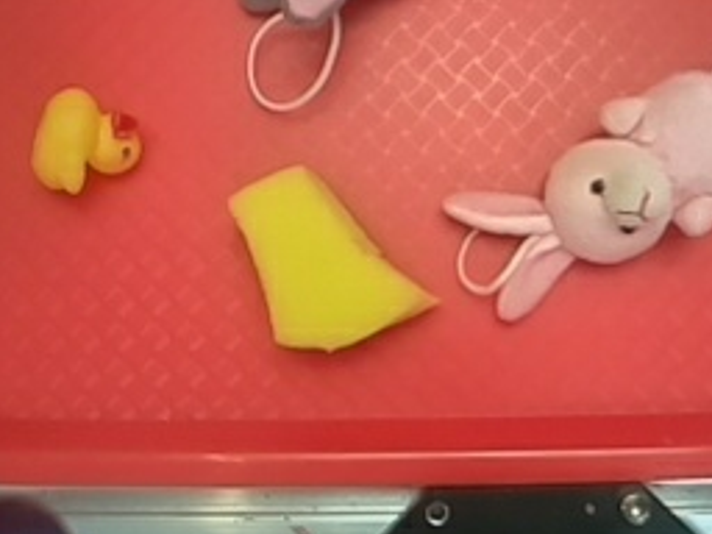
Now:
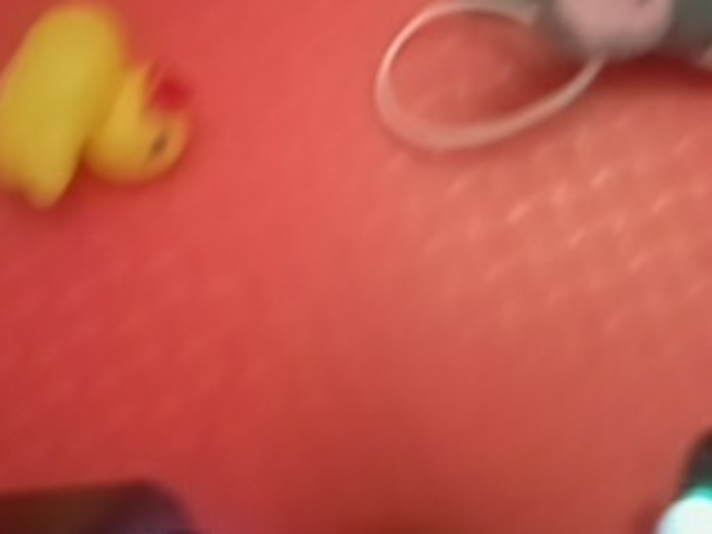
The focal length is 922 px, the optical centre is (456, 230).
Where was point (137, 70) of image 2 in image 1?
[106, 114]
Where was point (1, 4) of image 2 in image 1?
[16, 114]
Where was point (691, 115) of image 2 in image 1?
[397, 8]
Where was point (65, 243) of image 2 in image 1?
[106, 218]
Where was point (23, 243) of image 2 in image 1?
[85, 227]
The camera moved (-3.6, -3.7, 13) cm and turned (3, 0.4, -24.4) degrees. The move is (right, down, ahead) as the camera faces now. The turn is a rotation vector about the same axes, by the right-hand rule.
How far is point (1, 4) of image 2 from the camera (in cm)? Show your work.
In image 1: (16, 114)
Lens distortion: too large to triangulate
Depth ≈ 16.1 cm
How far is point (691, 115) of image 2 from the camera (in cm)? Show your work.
In image 1: (397, 8)
Lens distortion: small
Corrected for the turn = (397, 8) rotated by (-3, -0.4, 24.4) degrees = (477, 51)
Shift in x = 477 - 691 = -214 px
Pixels from centre = 477 - 456 = 21 px
Depth = (focal length * move right - pixels from centre * move ahead) / shift = (922 * (-3.6) - 21 * 13) / (-214) = (-3319.2 - 273) / (-214) = -3592.2 / (-214) = 16.8 cm
